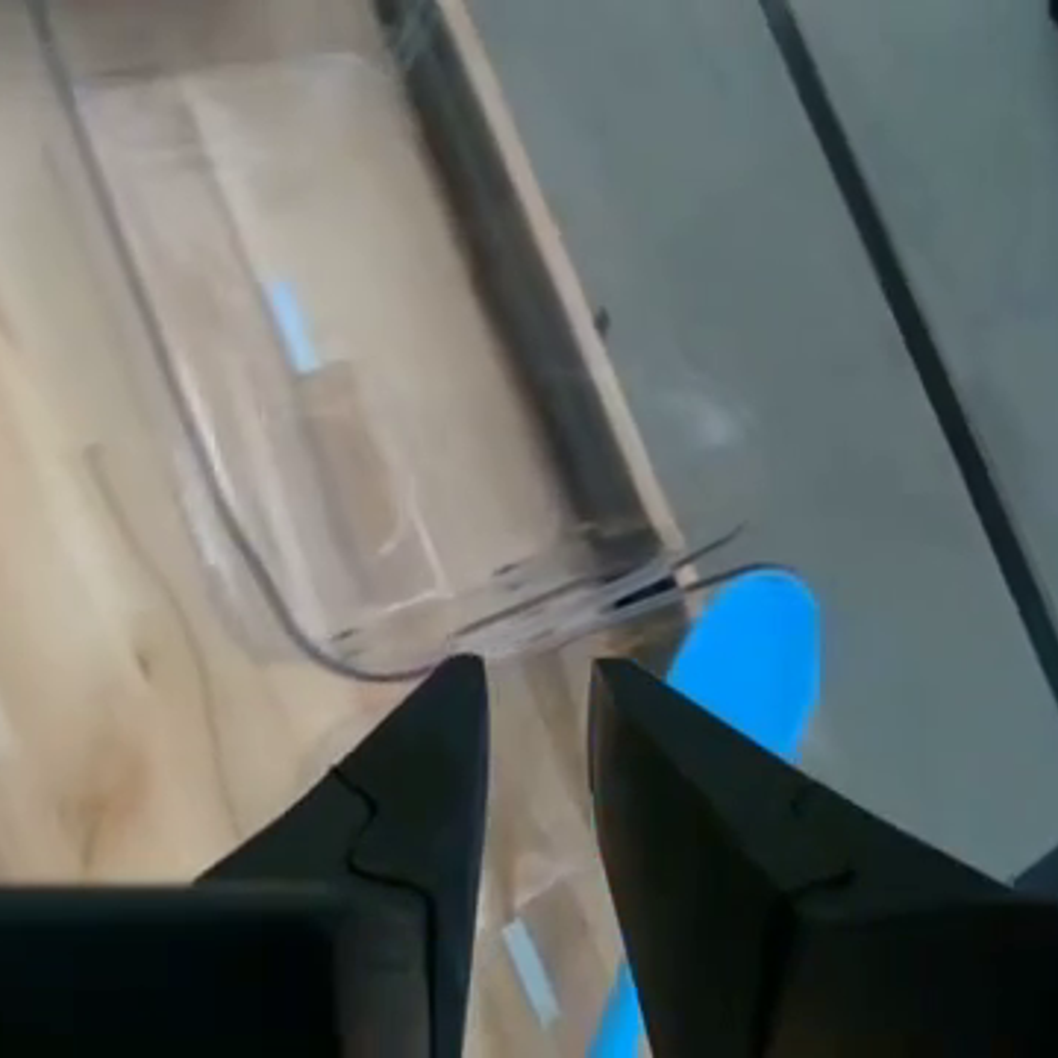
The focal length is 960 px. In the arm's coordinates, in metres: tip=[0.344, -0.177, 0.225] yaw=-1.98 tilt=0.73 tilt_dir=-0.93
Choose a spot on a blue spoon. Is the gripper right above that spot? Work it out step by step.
Blue spoon: pixel (747, 665)
Where the gripper would land: (195, 750)
Offset right in the image ≈ 0.150 m
Offset up in the image ≈ 0.026 m
Image right, in the arm's axes = (cos(yaw), sin(yaw)) = (cos(-1.98), sin(-1.98)) = (-0.398, -0.917)
Image up, in the arm's axes = (-sin(yaw), cos(yaw)) = (0.917, -0.398)
Move = offset right × image right + offset up × image up = 0.150 × (-0.398, -0.917) + 0.026 × (0.917, -0.398) = (-0.036, -0.148) m
Target = tip + move = (0.344, -0.177) + (-0.036, -0.148) = (0.308, -0.325) m
Length of the move = √((-0.036)² + (-0.148)²) = 0.152 m
Lined up (within 0.02 m)? 0.152 ≥ 0.02, so no
